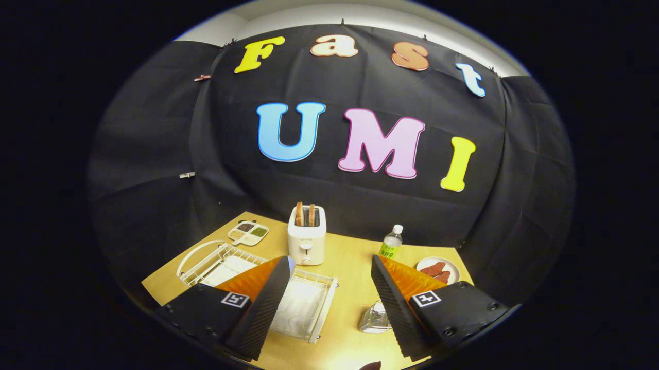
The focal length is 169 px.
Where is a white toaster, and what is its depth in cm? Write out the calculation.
Position in the image: (306, 238)
Edges: (288, 234), (326, 234)
Size in pixels = 326 - 288 = 38 px
Physical size ~ 11.2 cm
Distance = focal length * physical size / size in pixels = 169 * 11.2 / 38 = 49.8 cm
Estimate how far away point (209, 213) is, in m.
0.812
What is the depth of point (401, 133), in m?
0.617
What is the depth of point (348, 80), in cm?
56.0
